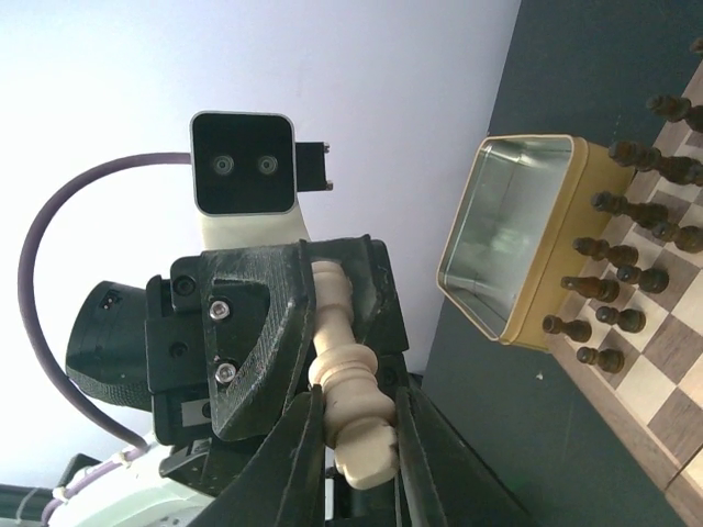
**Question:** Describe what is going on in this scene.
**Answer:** A robot gripper is holding a pale chess piece, with another black gripper's fingers close to it. To the right are an open metal tin and a chequered board with dark brown chess pieces standing on it. The surface beneath them is dark, and a plain pale wall is behind.

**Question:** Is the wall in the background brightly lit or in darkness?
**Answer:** The wall is brightly lit, looking almost white on the left side.

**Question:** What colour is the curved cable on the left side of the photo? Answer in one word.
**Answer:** Purple

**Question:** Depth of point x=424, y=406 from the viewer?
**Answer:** 8.0 cm

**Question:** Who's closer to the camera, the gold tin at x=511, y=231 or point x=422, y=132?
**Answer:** the gold tin at x=511, y=231

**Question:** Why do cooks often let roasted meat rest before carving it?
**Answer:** Resting helps the meat hold on to its juices, so less runs out when it is cut.

